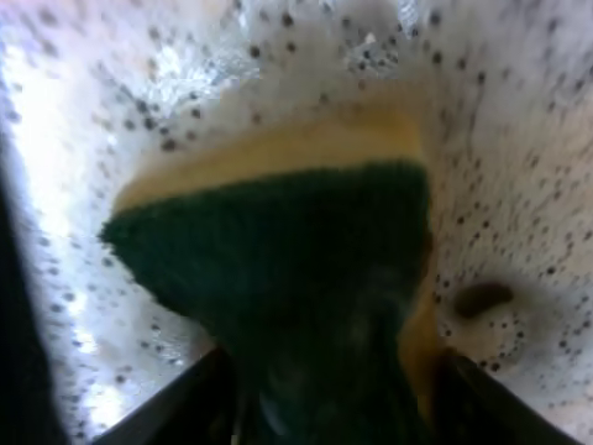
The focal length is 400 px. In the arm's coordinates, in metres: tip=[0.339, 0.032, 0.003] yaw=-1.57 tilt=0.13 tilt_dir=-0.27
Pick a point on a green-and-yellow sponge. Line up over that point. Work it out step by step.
Green-and-yellow sponge: pixel (302, 247)
Spot straight below the gripper: (333, 367)
Gap right in the picture ≈ -0.006 m
Gap up in the picture ≈ 0.038 m
Picture right, in the arm's axes = (cos(yaw), sin(yaw)) = (cos(-1.57), sin(-1.57)) = (0.001, -1.000)
Picture up, in the arm's axes = (-sin(yaw), cos(yaw)) = (1.000, 0.001)
Move = gap right * picture right + gap up * picture up = -0.006 * (0.001, -1.000) + 0.038 * (1.000, 0.001) = (0.038, 0.006) m
Goal = tip + move = (0.339, 0.032) + (0.038, 0.006) = (0.377, 0.038) m
Length of the move = sqrt(0.038^2 + 0.006^2) = 0.038 m
Lined up before moving (within 0.02 m)? 0.038 >= 0.02, so no
